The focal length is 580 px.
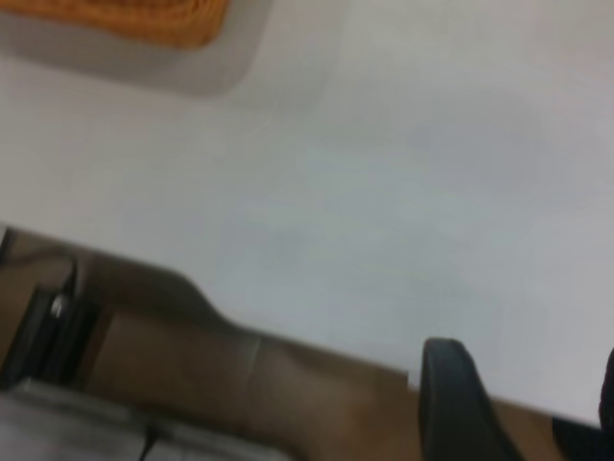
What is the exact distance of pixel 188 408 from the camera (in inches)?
34.70

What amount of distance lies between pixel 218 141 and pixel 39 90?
142mm

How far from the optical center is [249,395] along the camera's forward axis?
873mm

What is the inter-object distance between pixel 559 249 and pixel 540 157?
0.07 m

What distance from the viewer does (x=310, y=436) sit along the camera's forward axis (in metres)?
0.86

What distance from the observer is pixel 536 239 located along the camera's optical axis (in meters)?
0.41

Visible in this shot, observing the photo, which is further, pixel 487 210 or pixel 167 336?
pixel 167 336

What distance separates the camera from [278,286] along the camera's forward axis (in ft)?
1.35

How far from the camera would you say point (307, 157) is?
0.43m

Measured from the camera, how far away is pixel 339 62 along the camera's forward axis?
0.44 m

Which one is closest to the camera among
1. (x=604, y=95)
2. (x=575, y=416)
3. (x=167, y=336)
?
(x=575, y=416)

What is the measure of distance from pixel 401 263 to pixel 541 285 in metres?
0.10

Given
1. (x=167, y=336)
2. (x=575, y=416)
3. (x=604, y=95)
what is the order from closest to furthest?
1. (x=575, y=416)
2. (x=604, y=95)
3. (x=167, y=336)

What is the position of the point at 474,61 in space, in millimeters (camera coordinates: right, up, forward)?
(129, 130, 440)

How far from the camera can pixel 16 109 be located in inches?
17.47

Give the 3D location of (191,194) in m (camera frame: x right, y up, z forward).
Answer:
(-0.081, 0.030, 0.427)

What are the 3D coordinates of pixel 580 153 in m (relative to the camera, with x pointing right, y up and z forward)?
(0.201, 0.059, 0.424)

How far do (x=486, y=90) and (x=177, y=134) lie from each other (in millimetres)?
232

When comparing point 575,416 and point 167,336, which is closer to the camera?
point 575,416

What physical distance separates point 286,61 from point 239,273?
0.17 m

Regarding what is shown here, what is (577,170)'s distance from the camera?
0.42 m

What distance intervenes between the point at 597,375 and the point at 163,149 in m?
0.34

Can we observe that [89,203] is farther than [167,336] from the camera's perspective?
No
